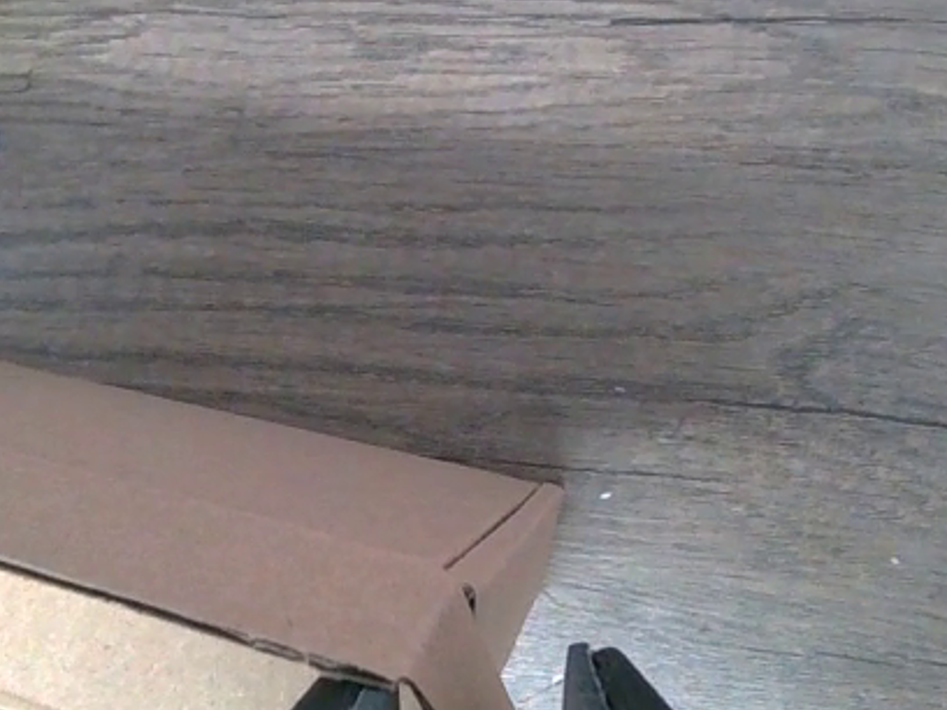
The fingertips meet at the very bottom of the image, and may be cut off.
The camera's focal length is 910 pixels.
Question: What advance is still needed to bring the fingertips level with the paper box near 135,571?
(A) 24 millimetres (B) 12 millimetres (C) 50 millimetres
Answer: B

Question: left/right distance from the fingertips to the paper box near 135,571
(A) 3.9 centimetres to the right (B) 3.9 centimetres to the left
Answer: B

